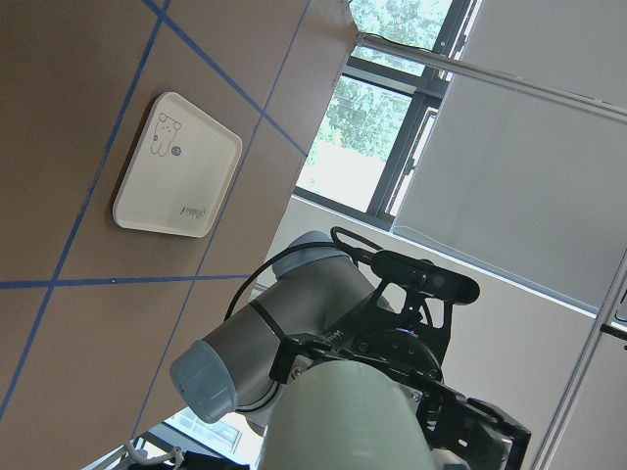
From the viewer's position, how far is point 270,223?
1311mm

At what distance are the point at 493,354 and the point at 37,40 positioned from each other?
7.419 feet

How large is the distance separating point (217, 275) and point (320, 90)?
0.58 metres

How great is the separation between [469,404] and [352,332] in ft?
0.45

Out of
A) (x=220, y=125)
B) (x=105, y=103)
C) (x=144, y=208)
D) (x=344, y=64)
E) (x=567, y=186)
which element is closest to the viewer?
(x=105, y=103)

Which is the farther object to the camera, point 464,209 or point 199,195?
point 464,209

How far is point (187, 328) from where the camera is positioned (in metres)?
1.07

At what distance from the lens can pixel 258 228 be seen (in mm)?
1237

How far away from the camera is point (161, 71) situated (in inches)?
25.81

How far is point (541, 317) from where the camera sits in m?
2.19

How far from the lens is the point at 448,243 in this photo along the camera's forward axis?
2372 millimetres

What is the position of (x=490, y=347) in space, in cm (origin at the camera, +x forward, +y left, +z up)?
(224.3, -87.2, -54.4)

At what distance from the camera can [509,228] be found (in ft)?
7.51

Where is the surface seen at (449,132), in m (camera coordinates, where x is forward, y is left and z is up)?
(2.391, -0.713, 0.549)

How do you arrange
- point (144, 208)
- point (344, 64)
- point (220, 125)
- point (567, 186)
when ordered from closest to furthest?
point (144, 208)
point (220, 125)
point (344, 64)
point (567, 186)

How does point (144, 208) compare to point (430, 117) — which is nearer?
point (144, 208)

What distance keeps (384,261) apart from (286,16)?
72.9cm

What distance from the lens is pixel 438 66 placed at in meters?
1.28

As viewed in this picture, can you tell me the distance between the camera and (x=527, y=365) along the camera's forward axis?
2.19m

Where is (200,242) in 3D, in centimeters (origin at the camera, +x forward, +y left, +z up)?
(96.7, 24.1, -1.1)

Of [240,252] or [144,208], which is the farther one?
[240,252]

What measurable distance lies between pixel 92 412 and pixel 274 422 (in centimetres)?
83.8

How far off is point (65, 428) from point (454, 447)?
0.76 m
